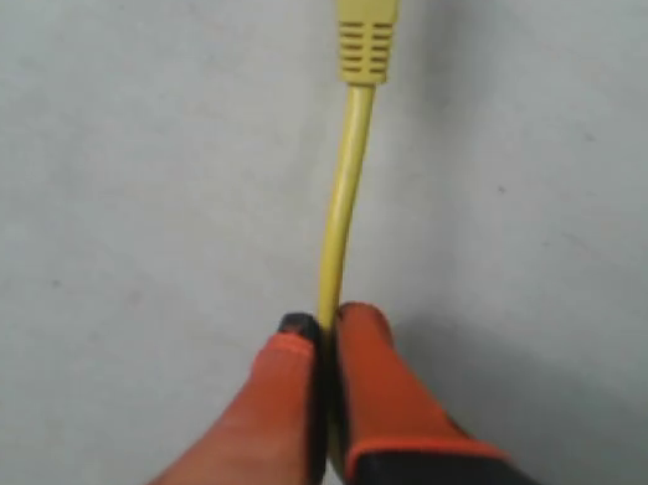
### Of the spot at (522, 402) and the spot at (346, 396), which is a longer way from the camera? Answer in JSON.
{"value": "spot at (522, 402)"}

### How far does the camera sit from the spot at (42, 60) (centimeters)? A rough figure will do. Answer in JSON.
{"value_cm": 13}

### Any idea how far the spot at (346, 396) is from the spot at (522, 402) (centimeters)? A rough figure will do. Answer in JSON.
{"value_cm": 9}

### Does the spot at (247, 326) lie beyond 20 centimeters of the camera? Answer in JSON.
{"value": false}

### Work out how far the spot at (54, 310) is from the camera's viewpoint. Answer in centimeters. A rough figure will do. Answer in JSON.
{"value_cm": 15}

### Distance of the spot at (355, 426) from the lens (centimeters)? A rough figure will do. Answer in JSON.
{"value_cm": 8}

